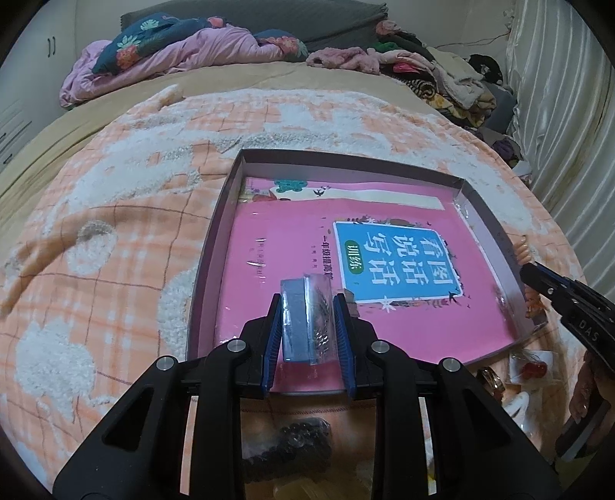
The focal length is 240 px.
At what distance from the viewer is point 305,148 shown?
0.322 metres

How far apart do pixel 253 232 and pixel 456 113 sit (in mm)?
1721

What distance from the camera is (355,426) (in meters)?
0.116

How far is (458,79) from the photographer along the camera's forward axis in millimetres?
1044

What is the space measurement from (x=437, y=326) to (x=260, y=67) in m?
1.183

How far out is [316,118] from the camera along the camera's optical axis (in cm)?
41.5

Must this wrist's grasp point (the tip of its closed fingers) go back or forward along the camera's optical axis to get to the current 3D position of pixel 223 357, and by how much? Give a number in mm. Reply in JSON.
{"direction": "back", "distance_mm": 64}

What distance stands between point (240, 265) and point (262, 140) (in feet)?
0.704

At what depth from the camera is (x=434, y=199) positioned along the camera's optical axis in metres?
0.284

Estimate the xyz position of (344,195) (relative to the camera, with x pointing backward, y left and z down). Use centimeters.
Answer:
(-25.9, -4.2, -5.5)

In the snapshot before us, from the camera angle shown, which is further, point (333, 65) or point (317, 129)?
point (333, 65)

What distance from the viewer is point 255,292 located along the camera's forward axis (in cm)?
17.1

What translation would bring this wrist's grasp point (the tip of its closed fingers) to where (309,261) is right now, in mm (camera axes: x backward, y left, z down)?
(-64, -3, -21)

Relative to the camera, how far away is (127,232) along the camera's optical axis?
7.17 inches

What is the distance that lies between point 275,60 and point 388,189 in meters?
1.222

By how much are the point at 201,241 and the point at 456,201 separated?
1.074 ft

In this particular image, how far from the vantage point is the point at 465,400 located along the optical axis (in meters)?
0.045

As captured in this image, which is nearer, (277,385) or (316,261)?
(277,385)

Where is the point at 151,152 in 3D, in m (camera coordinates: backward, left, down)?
(-0.281, 0.233, -0.138)

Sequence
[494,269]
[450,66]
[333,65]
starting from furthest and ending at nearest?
[450,66] → [333,65] → [494,269]

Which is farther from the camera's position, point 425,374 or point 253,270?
point 253,270

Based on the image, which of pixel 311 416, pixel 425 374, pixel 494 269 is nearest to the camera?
pixel 425 374

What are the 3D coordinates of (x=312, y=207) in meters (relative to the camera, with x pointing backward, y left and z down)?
(-0.238, -0.006, -0.038)

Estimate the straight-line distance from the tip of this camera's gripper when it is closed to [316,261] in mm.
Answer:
68

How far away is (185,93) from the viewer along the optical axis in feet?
1.778

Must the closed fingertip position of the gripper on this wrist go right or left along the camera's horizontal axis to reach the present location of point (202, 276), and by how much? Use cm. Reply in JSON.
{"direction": "left", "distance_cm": 6.4}

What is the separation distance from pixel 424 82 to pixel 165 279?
5.437 feet
